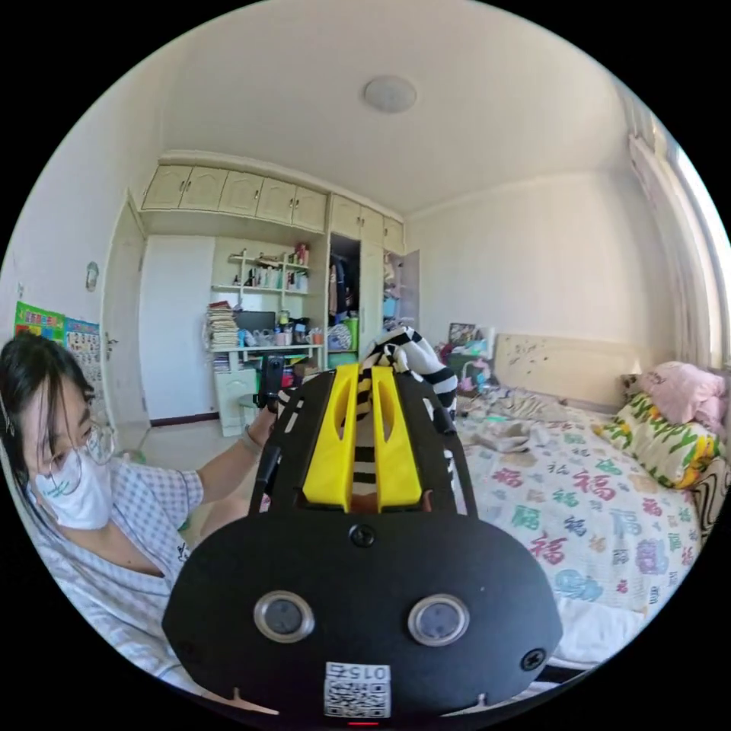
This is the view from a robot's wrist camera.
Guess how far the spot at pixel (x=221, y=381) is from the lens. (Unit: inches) Approximately 64.7 inches.
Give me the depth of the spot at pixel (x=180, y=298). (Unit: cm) Roughly 169.9 centimeters from the viewpoint.
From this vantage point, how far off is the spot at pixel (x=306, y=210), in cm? 188.9 centimeters or so.
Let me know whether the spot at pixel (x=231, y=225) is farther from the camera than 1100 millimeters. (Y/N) Y
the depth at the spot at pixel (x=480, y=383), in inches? Close to 67.5 inches.
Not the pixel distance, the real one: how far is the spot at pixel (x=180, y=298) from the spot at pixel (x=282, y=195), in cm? The distance is about 150.9 centimeters.
